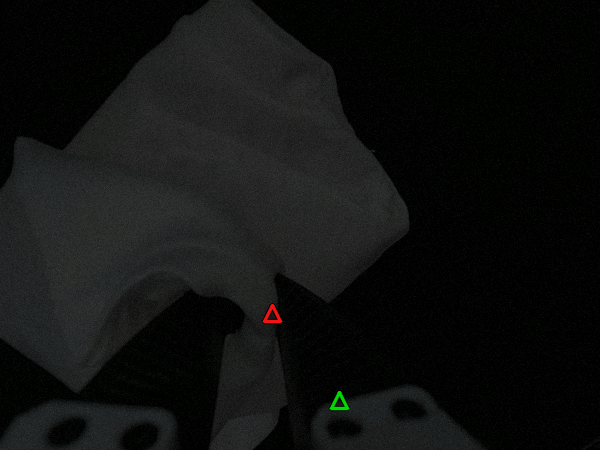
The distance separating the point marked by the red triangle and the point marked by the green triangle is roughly 47 millimeters.
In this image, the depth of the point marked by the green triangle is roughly 86 millimeters.
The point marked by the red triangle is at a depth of 129 millimeters.
